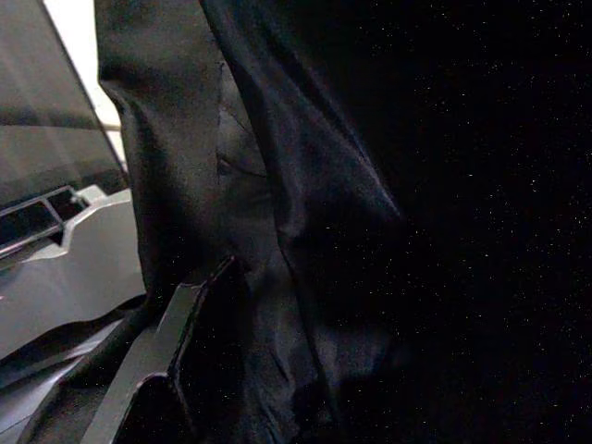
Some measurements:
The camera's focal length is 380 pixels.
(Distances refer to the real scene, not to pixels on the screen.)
point (72, 219)–point (138, 26) distance	229 mm.
point (216, 180) depth (from camera)	101 mm.
camera range to point (138, 26)	97 mm.
3D dist point (248, 264) to point (313, 423)	44 mm.
Euclidean point (215, 248)–point (216, 180)	19 mm.
measured depth of point (313, 423)	96 mm.
range to point (72, 219)	281 mm.
